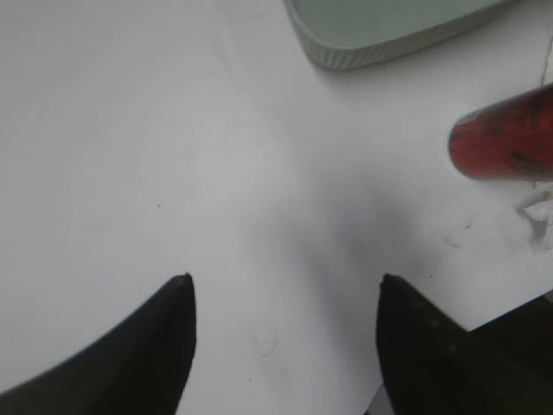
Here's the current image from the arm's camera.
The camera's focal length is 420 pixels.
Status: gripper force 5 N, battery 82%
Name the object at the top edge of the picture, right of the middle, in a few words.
a pale green container
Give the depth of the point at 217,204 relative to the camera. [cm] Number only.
33.9
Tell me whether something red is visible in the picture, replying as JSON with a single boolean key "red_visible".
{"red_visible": true}
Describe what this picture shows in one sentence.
A blurry view of a whitish surface with a pale green container at the top, a red rounded object at the right edge, and two dark gripper fingers at the bottom.
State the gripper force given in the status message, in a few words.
5 N
